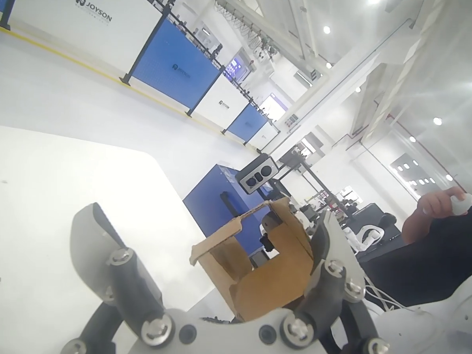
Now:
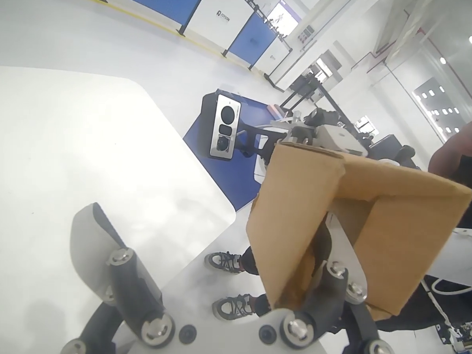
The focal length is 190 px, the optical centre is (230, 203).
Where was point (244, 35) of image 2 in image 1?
[241, 119]
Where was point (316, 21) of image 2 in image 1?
[300, 111]
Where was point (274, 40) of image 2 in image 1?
[265, 124]
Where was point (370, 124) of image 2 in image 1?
[354, 193]
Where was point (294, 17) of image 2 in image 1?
[282, 107]
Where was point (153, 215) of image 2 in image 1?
[150, 269]
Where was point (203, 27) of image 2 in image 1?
[207, 111]
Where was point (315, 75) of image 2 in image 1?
[300, 152]
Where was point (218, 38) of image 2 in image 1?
[219, 120]
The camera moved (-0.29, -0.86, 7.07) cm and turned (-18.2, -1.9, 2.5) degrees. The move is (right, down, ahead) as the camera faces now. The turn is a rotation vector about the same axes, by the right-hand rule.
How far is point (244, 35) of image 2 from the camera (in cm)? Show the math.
Match in image 1: (241, 119)
Lens distortion: too large to triangulate
Depth by eye ≈ 392.2 cm
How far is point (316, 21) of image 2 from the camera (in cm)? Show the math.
Match in image 1: (300, 111)
Lens distortion: too large to triangulate
Depth by eye ≈ 449.8 cm
